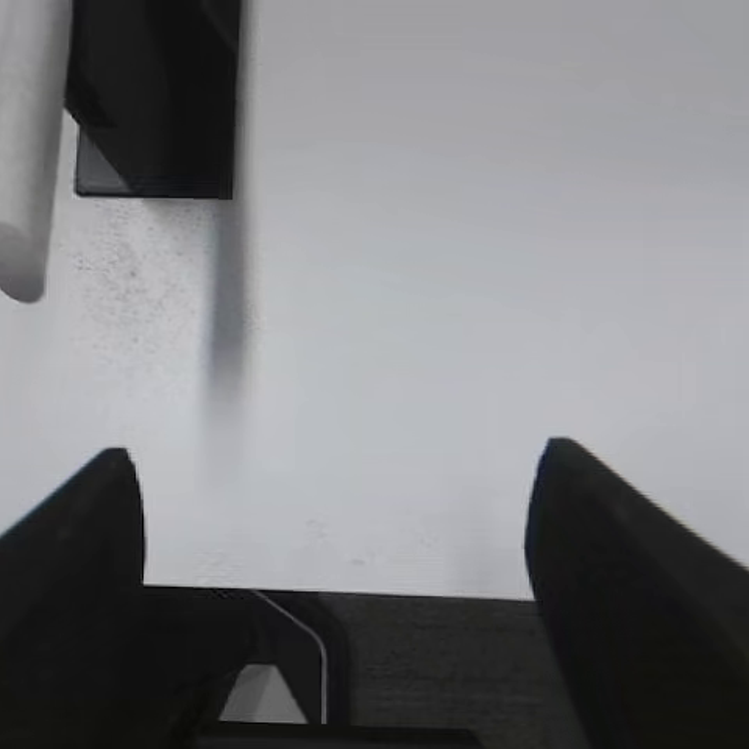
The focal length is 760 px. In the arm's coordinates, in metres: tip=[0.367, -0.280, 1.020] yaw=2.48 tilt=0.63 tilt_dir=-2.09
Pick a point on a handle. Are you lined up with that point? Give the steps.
Handle: at (21, 142)
Spot straight below the gripper: (383, 498)
Error right in the image ~ -0.103 m
Error up in the image ~ 0.110 m
Image right, in the arm's axes = (cos(yaw), sin(yaw)) = (cos(2.48), sin(2.48)) = (-0.789, 0.614)
Image up, in the arm's axes = (-sin(yaw), cos(yaw)) = (-0.614, -0.789)
Move = error right * image right + error up * image up = -0.103 * (-0.789, 0.614) + 0.110 * (-0.614, -0.789) = (0.014, -0.150) m
Goal = tip + move = (0.367, -0.280) + (0.014, -0.150) = (0.381, -0.430) m
Distance to move = sqrt(0.014**2 + (-0.150)**2) = 0.151 m
Lined up (within 0.02 m)? 0.151 >= 0.02, so no
